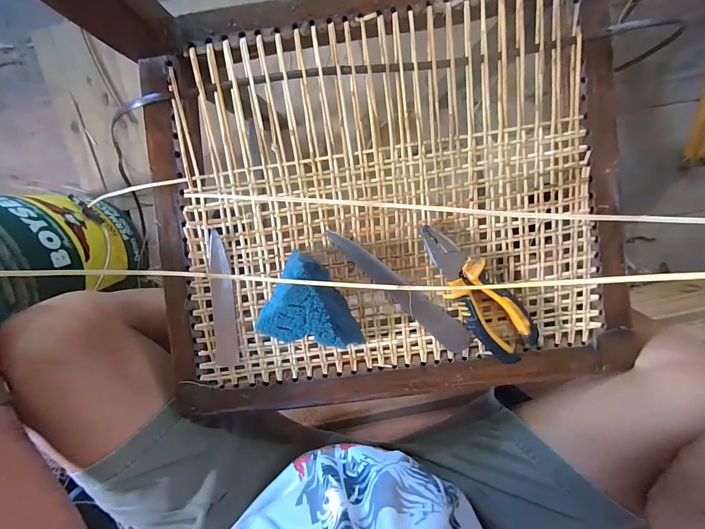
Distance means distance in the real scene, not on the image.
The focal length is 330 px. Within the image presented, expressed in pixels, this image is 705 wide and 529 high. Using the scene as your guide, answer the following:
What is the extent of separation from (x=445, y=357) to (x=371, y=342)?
8.2 cm

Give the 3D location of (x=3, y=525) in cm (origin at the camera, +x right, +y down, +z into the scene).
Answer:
(-27.2, 20.4, 25.9)

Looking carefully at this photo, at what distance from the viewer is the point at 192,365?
1.151 ft

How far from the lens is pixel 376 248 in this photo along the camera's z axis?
0.33 metres

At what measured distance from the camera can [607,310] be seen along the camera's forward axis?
1.132 ft

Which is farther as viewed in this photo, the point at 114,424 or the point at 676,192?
the point at 676,192

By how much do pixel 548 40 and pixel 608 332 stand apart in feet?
0.96

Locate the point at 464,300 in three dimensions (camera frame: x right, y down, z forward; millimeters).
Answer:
(109, 35, 324)

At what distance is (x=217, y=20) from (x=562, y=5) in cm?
31.0

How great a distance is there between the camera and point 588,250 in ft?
1.10

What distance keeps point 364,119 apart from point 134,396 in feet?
1.22

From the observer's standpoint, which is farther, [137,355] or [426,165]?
[137,355]

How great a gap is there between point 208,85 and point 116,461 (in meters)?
0.38

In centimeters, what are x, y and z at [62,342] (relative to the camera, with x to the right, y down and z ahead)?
(-27.3, 7.3, 31.2)

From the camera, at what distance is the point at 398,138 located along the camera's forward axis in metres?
0.32

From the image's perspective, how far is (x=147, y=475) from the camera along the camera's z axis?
1.135 feet

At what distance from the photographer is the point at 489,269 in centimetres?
33.5

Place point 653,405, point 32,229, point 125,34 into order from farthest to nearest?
point 32,229 → point 653,405 → point 125,34

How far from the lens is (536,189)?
1.063 feet

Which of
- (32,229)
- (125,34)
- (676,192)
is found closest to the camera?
(125,34)

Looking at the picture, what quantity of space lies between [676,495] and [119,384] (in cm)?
51.5

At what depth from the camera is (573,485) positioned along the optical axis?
340mm

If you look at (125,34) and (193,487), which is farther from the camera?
(193,487)
